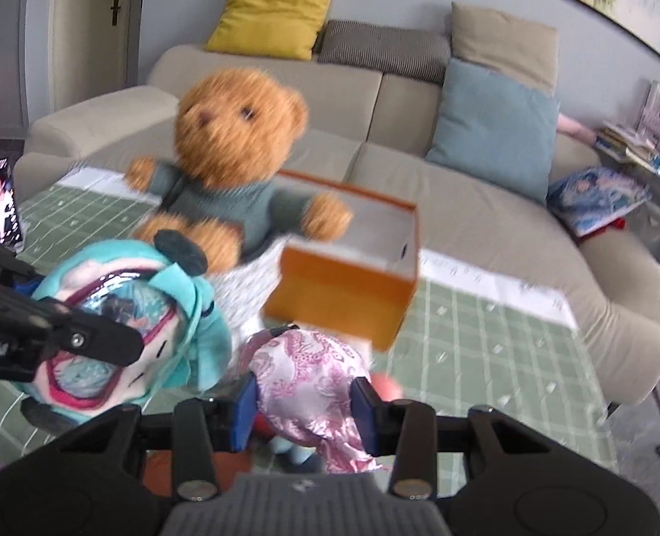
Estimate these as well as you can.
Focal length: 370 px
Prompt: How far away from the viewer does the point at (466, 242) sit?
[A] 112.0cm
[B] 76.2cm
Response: B

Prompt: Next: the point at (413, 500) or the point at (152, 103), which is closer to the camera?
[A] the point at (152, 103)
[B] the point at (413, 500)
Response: B

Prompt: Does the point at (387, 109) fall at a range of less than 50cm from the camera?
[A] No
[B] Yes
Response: A

